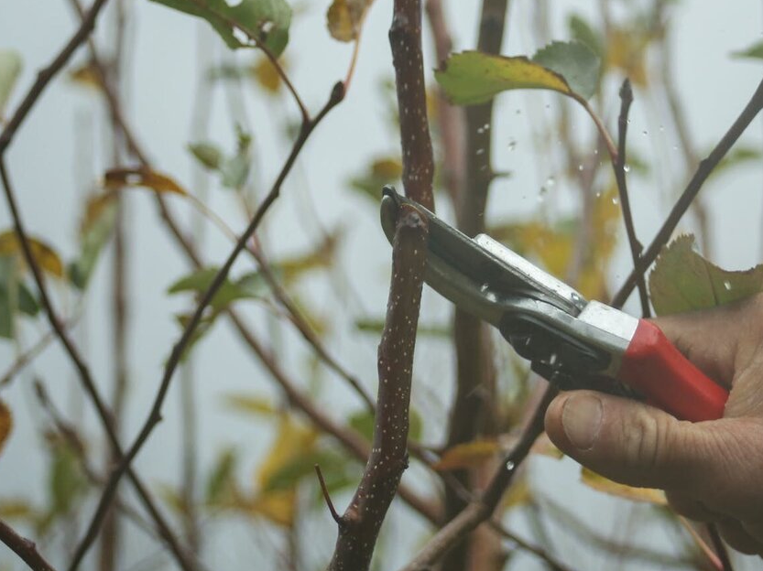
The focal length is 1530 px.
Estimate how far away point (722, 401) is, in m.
0.543
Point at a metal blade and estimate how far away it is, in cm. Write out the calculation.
Position in the image: (477, 266)
Endpoints: (381, 216), (574, 315)
Apparent size = √((574 − 381)² + (315 − 216)²) = 217 px
Real size ≈ 7.0 cm
Distance from the camera = focal length × real size / apparent size = 1530 × 7.0 / 217 = 49.4 cm
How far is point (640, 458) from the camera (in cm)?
50.5
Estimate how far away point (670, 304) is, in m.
0.550
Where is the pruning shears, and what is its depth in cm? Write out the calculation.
Position in the image: (559, 321)
Endpoints: (381, 216), (721, 414)
Apparent size = √((721 − 381)² + (414 − 216)²) = 393 px
Real size ≈ 13.0 cm
Distance from the camera = focal length × real size / apparent size = 1530 × 13.0 / 393 = 50.6 cm
